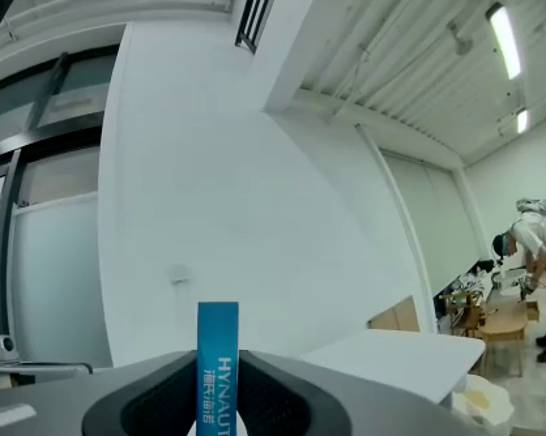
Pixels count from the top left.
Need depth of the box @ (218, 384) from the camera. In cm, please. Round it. Around 8cm.
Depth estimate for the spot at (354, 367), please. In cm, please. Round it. Around 55cm.
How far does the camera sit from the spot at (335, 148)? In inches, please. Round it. 71in, roughly.
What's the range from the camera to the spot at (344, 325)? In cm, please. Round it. It's roughly 111cm from the lens.
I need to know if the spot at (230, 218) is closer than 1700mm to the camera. Yes.
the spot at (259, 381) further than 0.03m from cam Yes.
